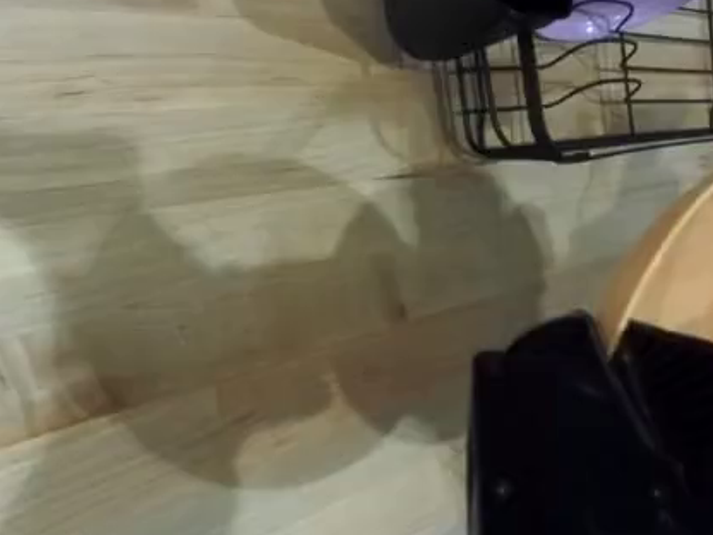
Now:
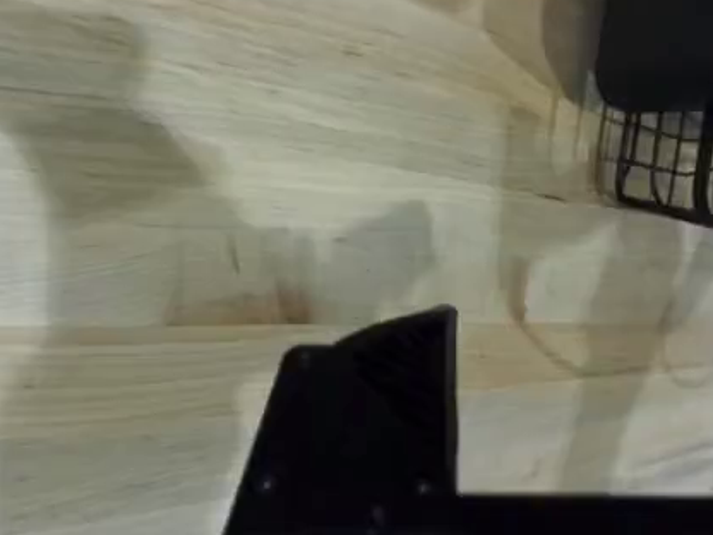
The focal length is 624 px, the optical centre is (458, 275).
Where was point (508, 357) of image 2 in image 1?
[400, 363]
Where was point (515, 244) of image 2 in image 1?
[366, 241]
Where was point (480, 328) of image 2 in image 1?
[352, 344]
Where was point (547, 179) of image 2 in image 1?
[385, 158]
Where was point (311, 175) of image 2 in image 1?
[64, 247]
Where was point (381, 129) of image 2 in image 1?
[142, 167]
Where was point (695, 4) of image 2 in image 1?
out of view
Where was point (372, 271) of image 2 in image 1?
[188, 327]
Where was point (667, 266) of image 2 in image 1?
[569, 206]
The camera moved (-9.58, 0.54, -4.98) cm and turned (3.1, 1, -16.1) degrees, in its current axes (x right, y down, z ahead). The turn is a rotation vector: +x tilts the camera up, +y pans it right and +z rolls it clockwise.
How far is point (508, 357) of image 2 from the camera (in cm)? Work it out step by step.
In image 1: (400, 363)
Lens distortion: small
Without the rotation = (400, 363) rotated by (-3.1, -1, 16.1) degrees = (361, 376)
Shift in x = 361 - 508 = -147 px
Pixels from centre = 361 - 458 = -97 px
Depth = (focal length · move right - pixels from centre · move ahead) / shift = (624 · (-9.58) - (-97) · (-4.98)) / (-147) = (-5977.92 - 483.06) / (-147) = -6460.98 / (-147) = 44.0 cm
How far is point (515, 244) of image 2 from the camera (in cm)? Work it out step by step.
In image 1: (366, 241)
Lens distortion: small
Without the rotation = (366, 241) rotated by (-3.1, -1, 16.1) degrees = (364, 249)
Shift in x = 364 - 515 = -151 px
Pixels from centre = 364 - 458 = -94 px
Depth = (focal length · move right - pixels from centre · move ahead) / shift = (624 · (-9.58) - (-94) · (-4.98)) / (-151) = (-5977.92 - 468.12) / (-151) = -6446.04 / (-151) = 42.7 cm
